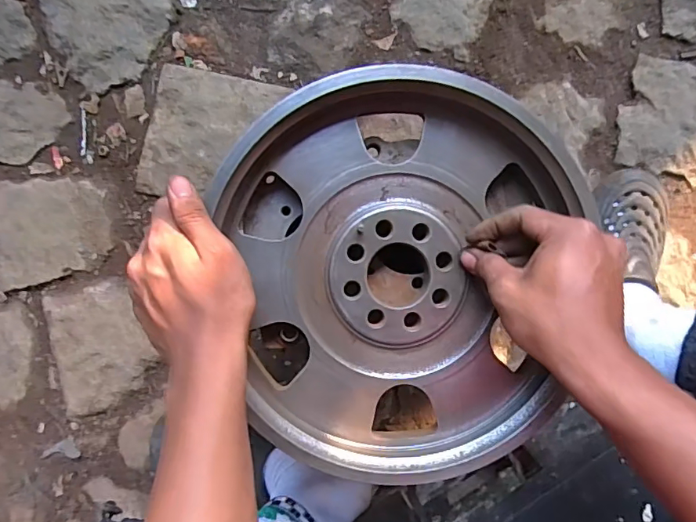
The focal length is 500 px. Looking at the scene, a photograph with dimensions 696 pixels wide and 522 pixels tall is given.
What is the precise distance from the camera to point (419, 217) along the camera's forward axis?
0.396m

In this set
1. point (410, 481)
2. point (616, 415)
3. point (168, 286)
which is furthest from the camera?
point (410, 481)

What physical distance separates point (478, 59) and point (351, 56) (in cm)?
17.5

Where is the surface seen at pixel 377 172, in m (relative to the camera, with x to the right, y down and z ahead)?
(0.024, -0.071, 0.400)

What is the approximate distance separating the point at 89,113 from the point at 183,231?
458mm

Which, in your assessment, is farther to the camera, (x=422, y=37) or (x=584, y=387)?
(x=422, y=37)

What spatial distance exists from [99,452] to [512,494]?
0.532 metres

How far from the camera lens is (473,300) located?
0.408 meters

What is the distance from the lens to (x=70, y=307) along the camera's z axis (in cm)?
66.5

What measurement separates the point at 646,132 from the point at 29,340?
0.868 m

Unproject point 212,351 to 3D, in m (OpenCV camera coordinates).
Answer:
(-0.085, 0.057, 0.317)

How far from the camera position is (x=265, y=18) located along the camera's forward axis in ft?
2.261

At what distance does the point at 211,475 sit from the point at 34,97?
25.11 inches

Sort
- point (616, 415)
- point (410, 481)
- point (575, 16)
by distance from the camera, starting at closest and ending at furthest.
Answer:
point (616, 415)
point (410, 481)
point (575, 16)

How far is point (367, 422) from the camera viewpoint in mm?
404

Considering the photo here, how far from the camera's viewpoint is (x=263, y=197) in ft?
1.369

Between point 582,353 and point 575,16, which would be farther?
point 575,16

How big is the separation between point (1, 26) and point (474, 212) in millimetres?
692

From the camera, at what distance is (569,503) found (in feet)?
1.351

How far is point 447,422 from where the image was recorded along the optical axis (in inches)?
16.08

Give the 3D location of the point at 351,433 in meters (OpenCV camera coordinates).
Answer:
(0.003, 0.138, 0.402)

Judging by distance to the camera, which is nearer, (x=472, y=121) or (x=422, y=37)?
(x=472, y=121)

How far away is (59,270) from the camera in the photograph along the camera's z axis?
2.229ft
